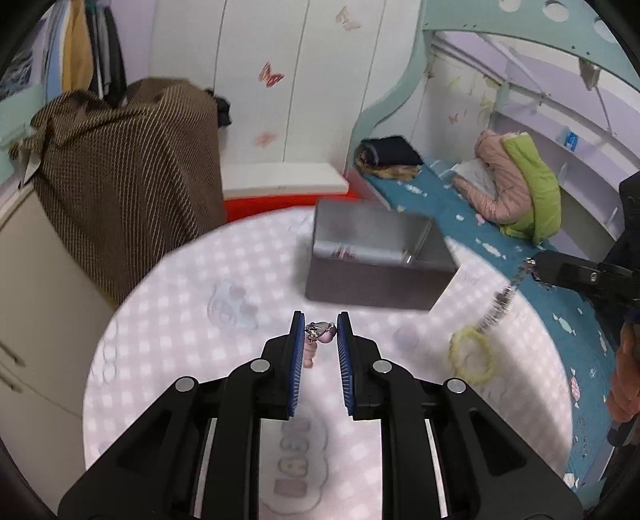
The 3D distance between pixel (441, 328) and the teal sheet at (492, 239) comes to 1018 millimetres.
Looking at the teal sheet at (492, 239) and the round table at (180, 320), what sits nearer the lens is the round table.
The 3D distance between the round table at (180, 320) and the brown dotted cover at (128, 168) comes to 445 millimetres.
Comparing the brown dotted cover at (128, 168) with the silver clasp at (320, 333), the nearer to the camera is the silver clasp.
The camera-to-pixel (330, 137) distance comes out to 1276 millimetres.
